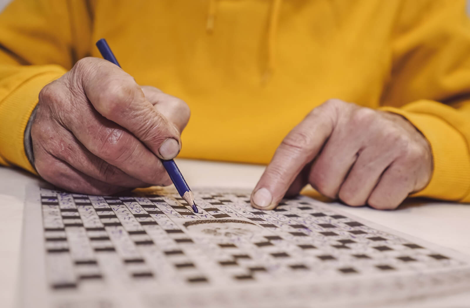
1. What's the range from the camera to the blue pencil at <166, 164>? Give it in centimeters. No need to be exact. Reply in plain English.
Along the camera's viewing axis, the blue pencil at <166, 164> is 35cm out.
